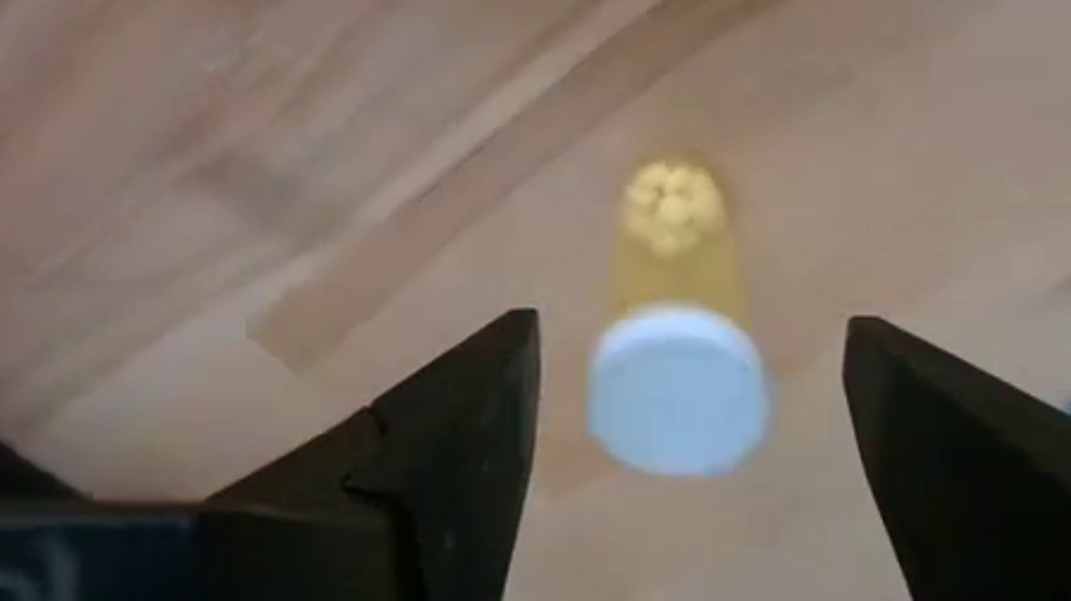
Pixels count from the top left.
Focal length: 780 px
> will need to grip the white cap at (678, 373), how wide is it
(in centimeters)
2.5
